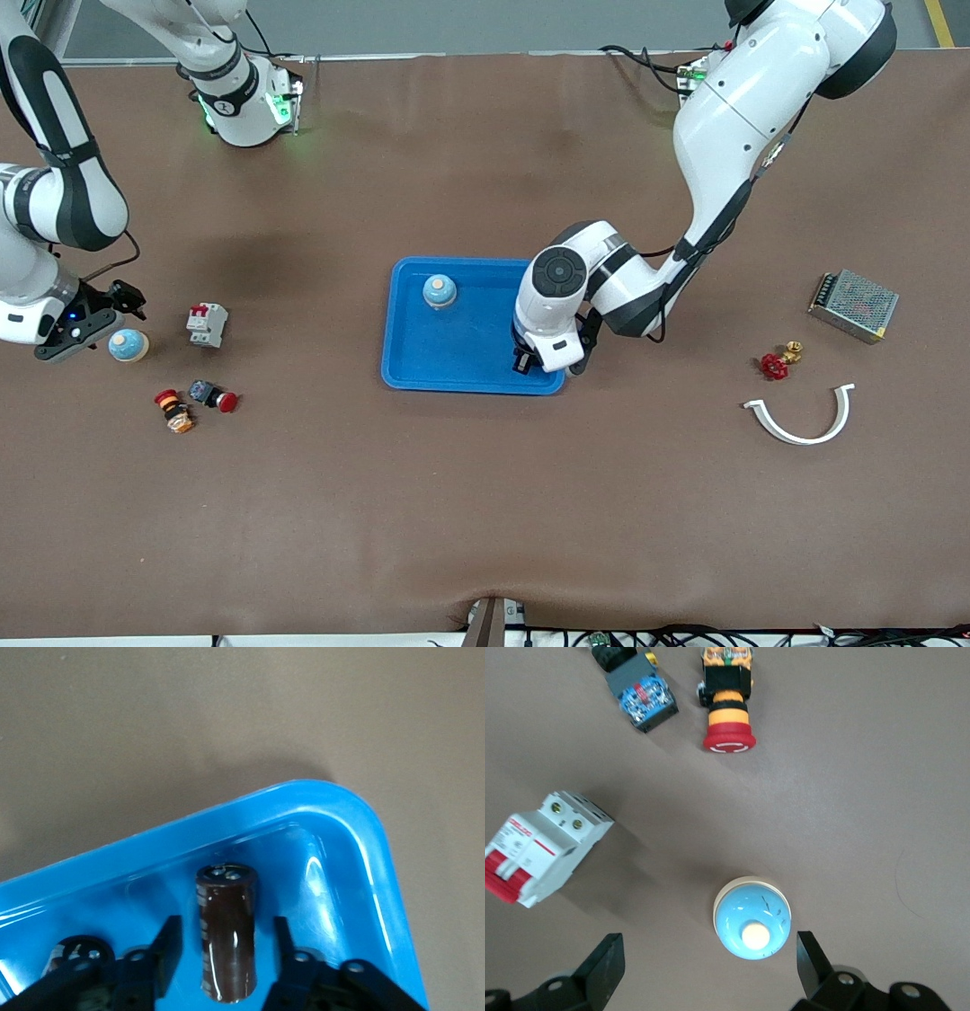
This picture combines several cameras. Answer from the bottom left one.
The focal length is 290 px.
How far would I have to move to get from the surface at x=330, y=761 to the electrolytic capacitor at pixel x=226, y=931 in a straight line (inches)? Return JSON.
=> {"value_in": 3.7}
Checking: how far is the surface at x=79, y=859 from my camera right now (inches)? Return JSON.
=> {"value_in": 4.7}
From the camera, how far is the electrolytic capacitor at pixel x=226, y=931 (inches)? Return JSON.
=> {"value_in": 5.0}
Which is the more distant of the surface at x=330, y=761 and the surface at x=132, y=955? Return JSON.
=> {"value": "surface at x=330, y=761"}
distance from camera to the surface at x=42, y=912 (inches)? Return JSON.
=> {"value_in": 6.2}
